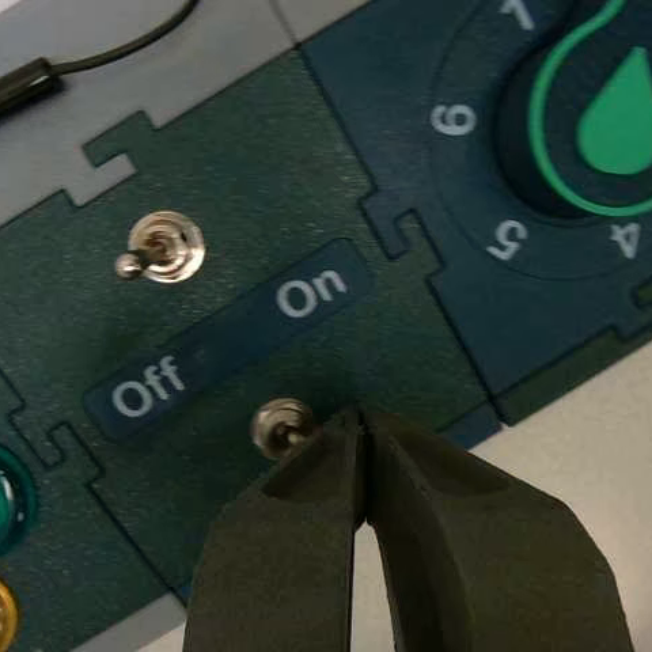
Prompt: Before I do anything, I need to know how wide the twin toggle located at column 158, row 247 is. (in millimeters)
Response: 17 millimeters

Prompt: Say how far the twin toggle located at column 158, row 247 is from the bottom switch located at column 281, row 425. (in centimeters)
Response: 5.1 centimeters

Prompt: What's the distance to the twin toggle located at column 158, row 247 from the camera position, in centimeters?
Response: 13.3 centimeters

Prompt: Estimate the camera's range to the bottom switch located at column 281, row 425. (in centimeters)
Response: 14.5 centimeters

